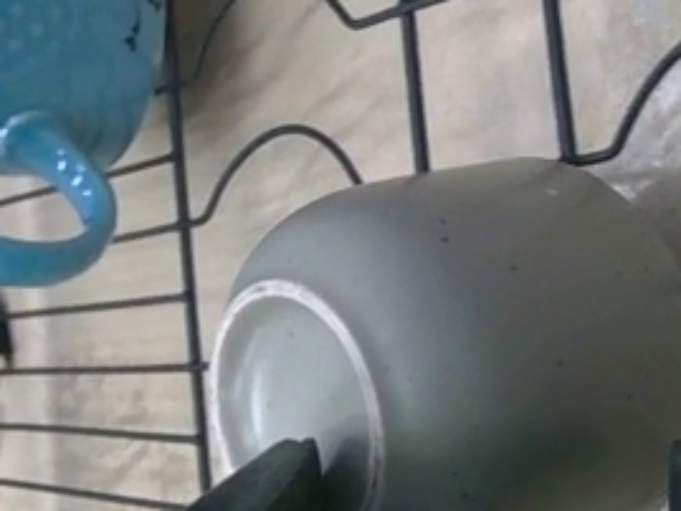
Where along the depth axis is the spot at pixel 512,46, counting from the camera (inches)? Approximately 7.7 inches
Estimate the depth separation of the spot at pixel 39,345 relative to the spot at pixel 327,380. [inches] Approximately 10.2 inches
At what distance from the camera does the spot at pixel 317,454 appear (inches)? Approximately 5.3 inches
